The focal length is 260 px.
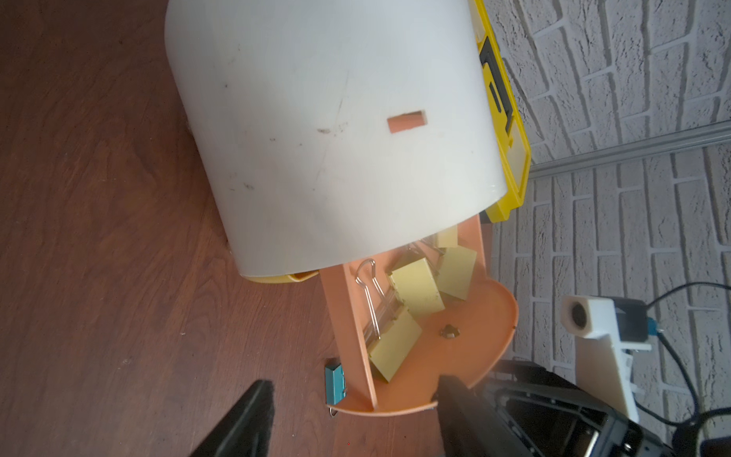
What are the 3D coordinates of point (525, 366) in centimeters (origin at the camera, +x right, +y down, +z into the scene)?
(15.3, 12.4, 25.5)

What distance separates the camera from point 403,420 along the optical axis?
48.2cm

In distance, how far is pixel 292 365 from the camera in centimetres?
34.0

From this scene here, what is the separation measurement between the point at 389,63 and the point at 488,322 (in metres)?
0.194

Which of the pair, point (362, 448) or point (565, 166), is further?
point (565, 166)

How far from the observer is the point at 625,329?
0.234m

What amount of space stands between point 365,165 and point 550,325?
794 mm

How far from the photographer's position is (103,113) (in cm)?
23.1

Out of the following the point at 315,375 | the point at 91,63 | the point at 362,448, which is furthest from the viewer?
the point at 362,448

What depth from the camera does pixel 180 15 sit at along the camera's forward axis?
0.493 ft

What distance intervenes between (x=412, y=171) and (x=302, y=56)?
7.5 cm

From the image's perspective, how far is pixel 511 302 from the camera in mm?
234

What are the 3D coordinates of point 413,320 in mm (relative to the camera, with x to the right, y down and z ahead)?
(40, 72, 223)

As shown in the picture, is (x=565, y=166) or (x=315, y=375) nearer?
(x=315, y=375)

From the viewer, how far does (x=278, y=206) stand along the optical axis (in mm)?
148

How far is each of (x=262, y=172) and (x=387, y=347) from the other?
14.5 cm

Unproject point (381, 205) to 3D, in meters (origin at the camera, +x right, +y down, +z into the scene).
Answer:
(0.008, -0.011, 0.138)

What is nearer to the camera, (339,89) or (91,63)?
(339,89)

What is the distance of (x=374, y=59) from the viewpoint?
0.133m

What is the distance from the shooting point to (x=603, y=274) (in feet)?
2.167

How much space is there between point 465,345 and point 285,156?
0.178 meters

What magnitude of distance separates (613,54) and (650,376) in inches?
23.76

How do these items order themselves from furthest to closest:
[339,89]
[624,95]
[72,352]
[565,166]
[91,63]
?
[565,166] > [624,95] > [91,63] > [72,352] > [339,89]
